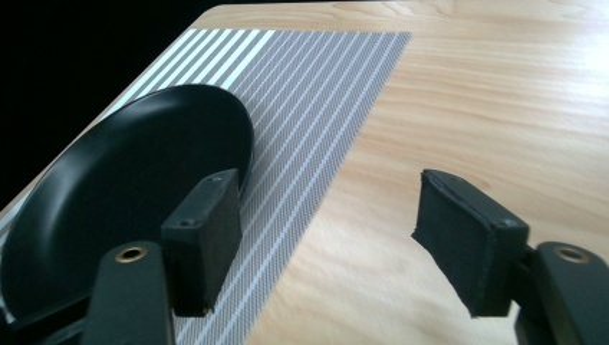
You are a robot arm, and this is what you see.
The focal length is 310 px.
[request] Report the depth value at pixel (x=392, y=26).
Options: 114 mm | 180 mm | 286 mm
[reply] 286 mm
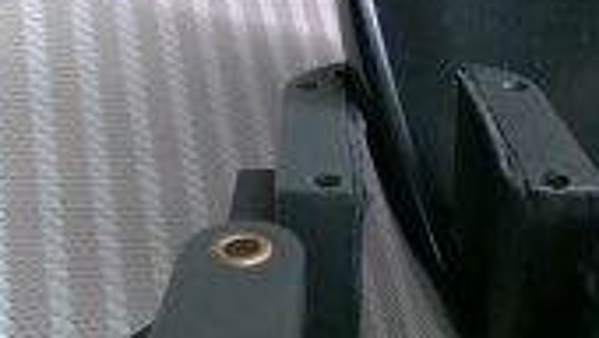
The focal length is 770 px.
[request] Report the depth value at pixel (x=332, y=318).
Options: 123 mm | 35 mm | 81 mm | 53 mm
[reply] 81 mm
